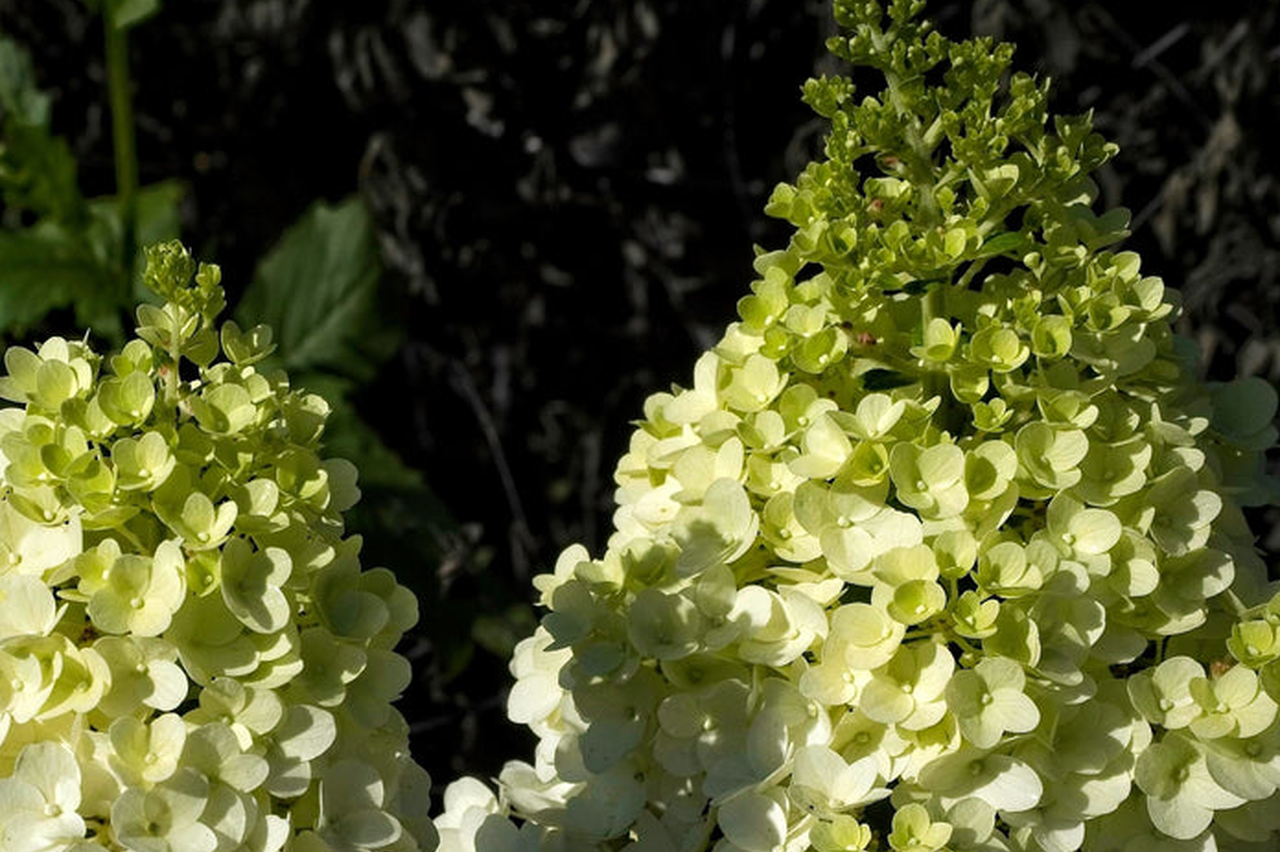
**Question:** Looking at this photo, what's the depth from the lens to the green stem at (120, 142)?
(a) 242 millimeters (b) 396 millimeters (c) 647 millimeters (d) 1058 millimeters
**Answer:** (c)

